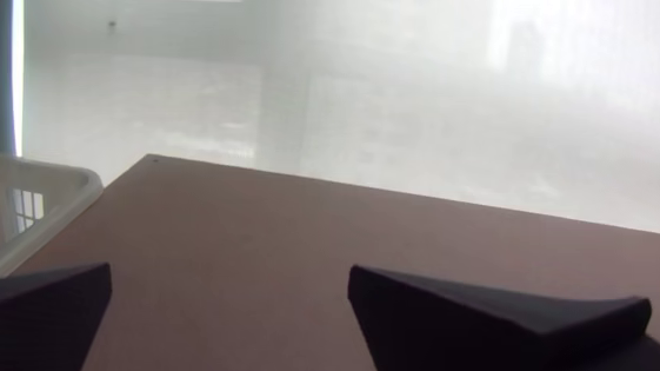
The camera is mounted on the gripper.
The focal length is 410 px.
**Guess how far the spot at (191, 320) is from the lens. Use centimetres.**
approx. 27.1 cm

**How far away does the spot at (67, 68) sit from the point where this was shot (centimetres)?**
approx. 62.8 cm

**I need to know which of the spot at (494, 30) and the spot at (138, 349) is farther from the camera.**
the spot at (494, 30)

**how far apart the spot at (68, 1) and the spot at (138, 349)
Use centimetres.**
approx. 67.3 cm

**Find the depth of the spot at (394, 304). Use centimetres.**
approx. 9.0 cm

